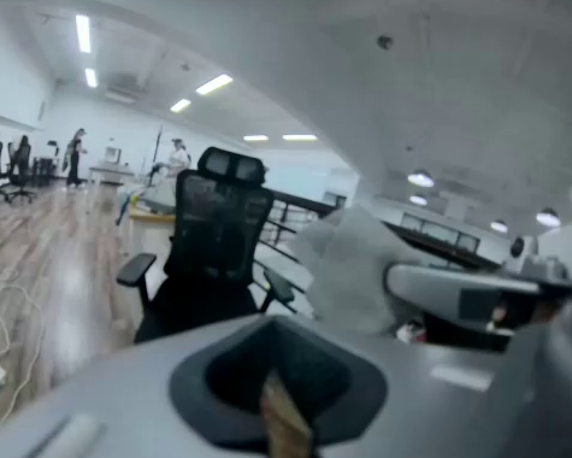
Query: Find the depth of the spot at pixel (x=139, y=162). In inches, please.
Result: It's about 163.9 inches away.
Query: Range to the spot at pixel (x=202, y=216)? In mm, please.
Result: Roughly 824 millimetres.
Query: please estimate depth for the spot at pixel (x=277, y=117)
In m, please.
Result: Approximately 4.399 metres.
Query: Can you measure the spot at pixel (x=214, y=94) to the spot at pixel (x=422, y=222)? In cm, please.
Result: They're about 737.8 centimetres apart.
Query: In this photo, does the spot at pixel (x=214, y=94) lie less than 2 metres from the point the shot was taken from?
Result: no
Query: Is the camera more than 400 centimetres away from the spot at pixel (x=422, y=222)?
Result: yes
